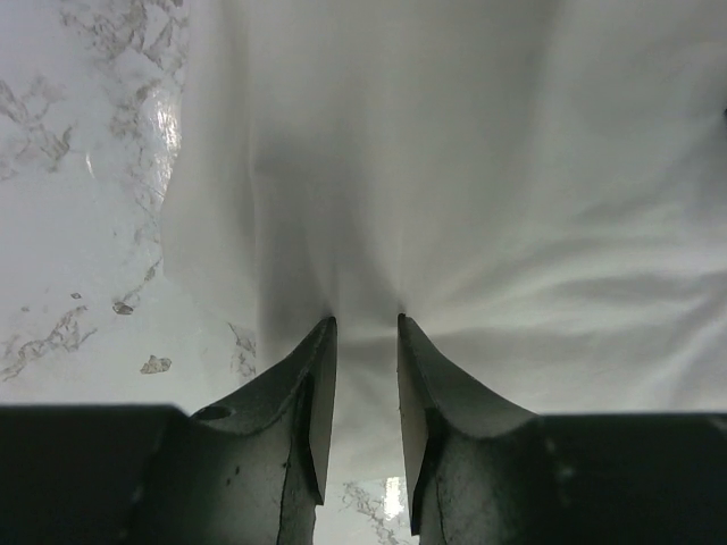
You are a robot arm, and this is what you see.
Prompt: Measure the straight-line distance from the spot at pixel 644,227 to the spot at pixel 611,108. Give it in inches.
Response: Roughly 1.8 inches

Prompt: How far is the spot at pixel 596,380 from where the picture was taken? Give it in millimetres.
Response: Roughly 175 millimetres

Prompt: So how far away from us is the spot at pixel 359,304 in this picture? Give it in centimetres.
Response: Roughly 15.1 centimetres

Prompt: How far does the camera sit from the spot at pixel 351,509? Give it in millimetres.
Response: Roughly 209 millimetres

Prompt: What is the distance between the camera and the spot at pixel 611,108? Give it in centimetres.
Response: Roughly 13.3 centimetres

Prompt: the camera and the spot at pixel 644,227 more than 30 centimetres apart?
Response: No

